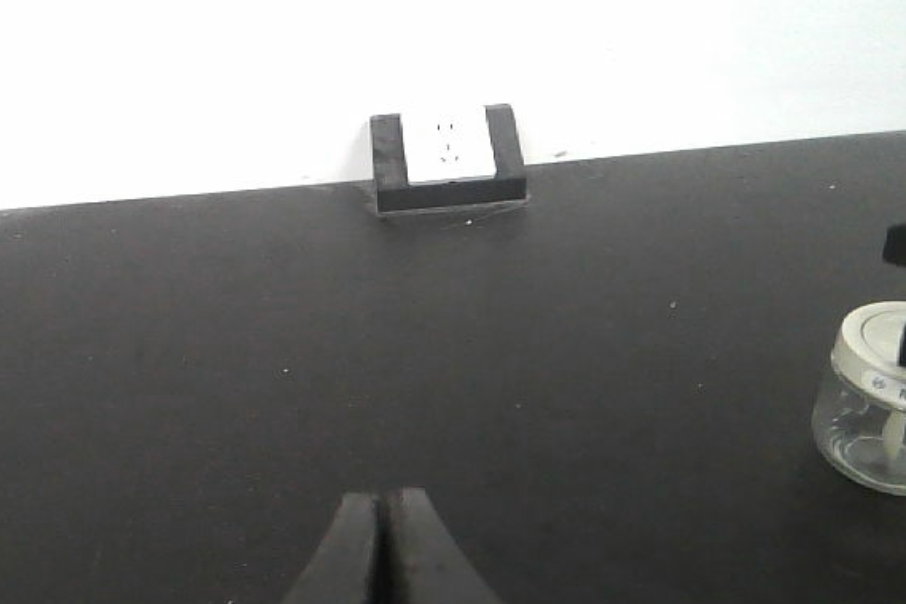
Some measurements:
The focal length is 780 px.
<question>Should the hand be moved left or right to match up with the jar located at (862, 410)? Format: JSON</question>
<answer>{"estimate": "right"}</answer>
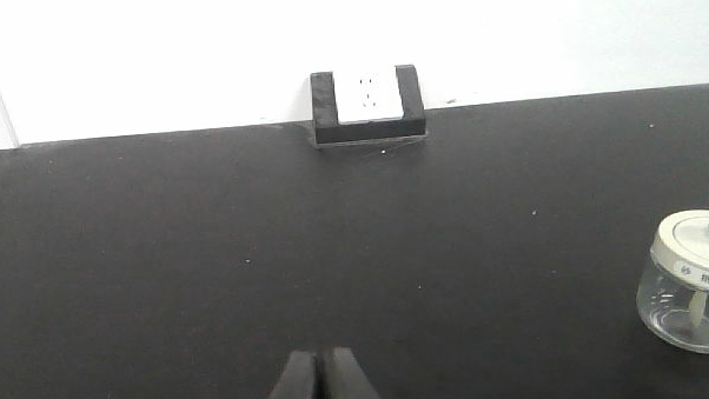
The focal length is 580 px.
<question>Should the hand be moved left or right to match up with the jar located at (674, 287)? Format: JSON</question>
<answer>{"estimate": "right"}</answer>
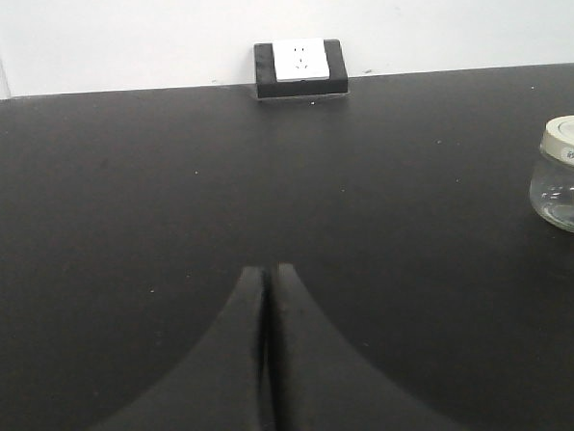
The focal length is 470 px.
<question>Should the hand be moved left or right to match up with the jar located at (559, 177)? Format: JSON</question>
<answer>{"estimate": "right"}</answer>
